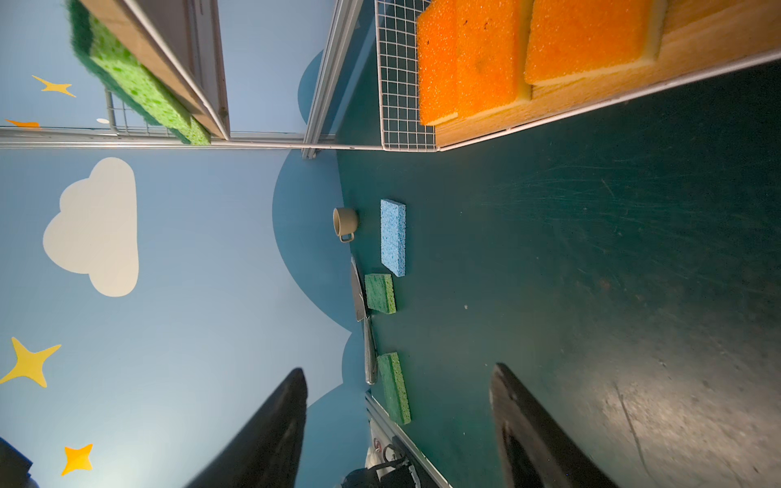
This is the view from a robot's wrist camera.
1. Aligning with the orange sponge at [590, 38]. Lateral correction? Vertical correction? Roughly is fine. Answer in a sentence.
Jog 0.12 metres to the right and 0.11 metres up.
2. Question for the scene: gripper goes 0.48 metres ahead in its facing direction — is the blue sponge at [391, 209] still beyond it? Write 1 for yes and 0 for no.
0
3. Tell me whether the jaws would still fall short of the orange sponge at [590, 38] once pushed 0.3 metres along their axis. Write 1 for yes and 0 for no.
0
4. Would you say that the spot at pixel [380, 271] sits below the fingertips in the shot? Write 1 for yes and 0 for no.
0.
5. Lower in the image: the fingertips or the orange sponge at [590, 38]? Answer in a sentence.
The fingertips are lower in the image.
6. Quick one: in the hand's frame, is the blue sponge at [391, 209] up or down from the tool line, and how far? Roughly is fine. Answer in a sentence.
The up/down move of the end effector in its own frame that lines it up with the blue sponge at [391, 209] is 0.10 metres down.
